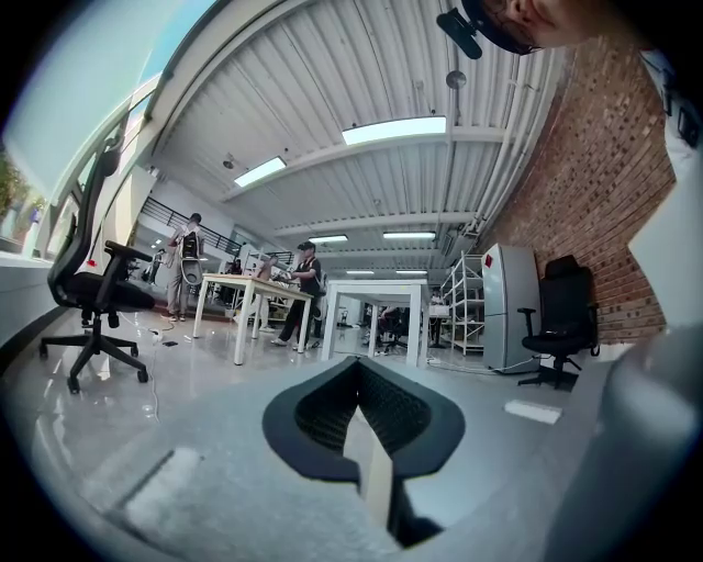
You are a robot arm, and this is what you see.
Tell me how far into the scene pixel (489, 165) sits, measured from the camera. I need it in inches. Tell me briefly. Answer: Looking through the camera, pixel (489, 165) is about 72.1 in away.
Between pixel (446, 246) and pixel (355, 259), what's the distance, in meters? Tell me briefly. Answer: The real-world distance between pixel (446, 246) and pixel (355, 259) is approximately 2.617 m.
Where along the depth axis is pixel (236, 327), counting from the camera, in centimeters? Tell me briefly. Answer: Pixel (236, 327) lies at roughly 258.6 cm from the camera.
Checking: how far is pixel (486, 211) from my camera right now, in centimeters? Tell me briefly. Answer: Pixel (486, 211) sits 237.4 cm from the camera.
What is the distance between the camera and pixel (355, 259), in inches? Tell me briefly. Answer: The estimated depth of pixel (355, 259) from the camera is 198.1 in.
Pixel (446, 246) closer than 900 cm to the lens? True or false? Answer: True.
